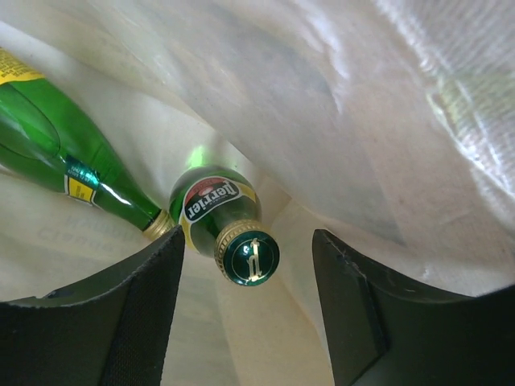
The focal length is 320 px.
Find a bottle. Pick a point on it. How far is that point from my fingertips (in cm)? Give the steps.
Where the fingertips would meet: pixel (251, 233), depth ≈ 14.9 cm
Bottle: pixel (52, 145), depth ≈ 21.7 cm
Ahead = object depth − fingertip depth = 21.7 − 14.9 = 6.8 cm
Right of the fingertips ≈ -14.0 cm
Down from the fingertips ≈ -5.3 cm
Total distance = √(ahead² + right² + down²) = √(6.8² + (-14.0)² + (-5.3)²) = 16.4 cm
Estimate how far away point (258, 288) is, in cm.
33.4
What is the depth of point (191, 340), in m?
0.311
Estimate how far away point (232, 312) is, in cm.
33.0
